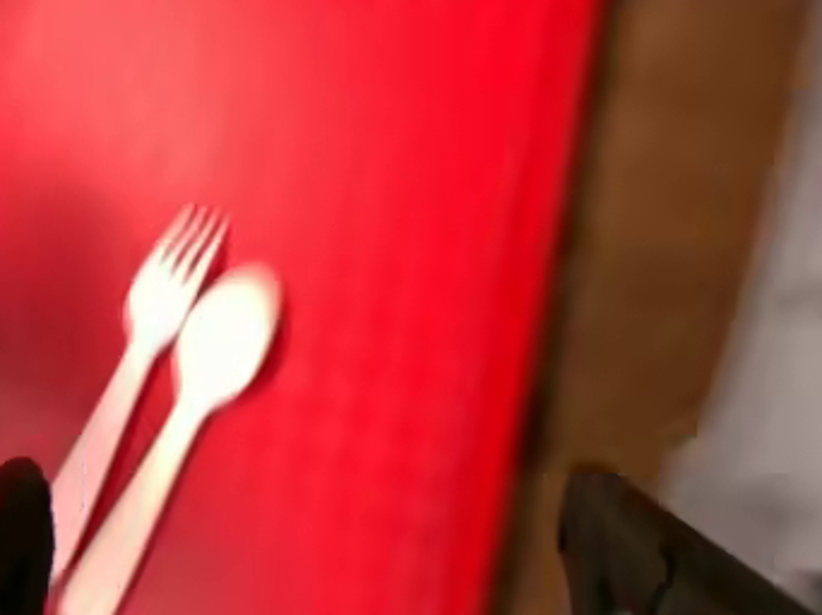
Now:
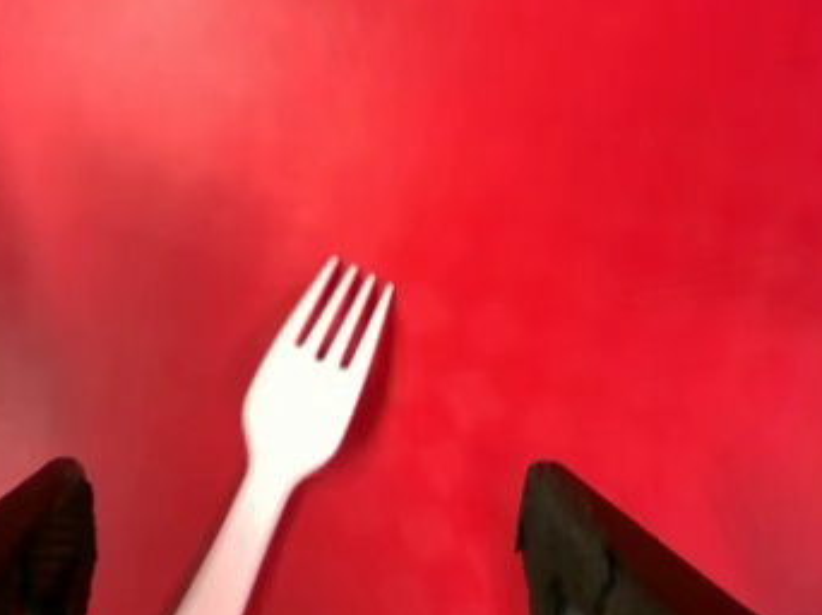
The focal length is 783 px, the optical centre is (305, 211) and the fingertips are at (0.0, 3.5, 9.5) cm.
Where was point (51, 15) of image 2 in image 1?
out of view
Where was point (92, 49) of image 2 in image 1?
out of view
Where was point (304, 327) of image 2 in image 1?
[166, 251]
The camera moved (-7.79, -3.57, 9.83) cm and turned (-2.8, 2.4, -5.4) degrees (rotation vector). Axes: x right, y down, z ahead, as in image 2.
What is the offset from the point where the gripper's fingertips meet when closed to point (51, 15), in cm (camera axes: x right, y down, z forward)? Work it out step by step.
In image 1: out of view, so can't triangulate
Estimated depth: about 21.9 cm
Right of the camera = (x - centre x) * depth / focal length = (51 - 305) * 21.9 / 783 = -7.1 cm
Down from the camera = (y - centre y) * depth / focal length = (15 - 211) * 21.9 / 783 = -5.5 cm
Offset = (right, down, depth) - fingertips = (-7.1, -5.5, 21.9) - (0.0, 3.5, 9.5) = (-7.1, -9.0, 12.4) cm
If I closed now, would that point be between the fingertips? no
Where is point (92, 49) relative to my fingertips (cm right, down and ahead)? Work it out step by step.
In image 1: out of view, so can't triangulate
Estimated depth: about 21.5 cm
Right of the camera = (x - centre x) * depth / focal length = (92 - 305) * 21.5 / 783 = -5.8 cm
Down from the camera = (y - centre y) * depth / focal length = (49 - 211) * 21.5 / 783 = -4.4 cm
Offset = (right, down, depth) - fingertips = (-5.8, -4.4, 21.5) - (0.0, 3.5, 9.5) = (-5.8, -7.9, 12.0) cm
If I closed now, would that point be between the fingertips? no
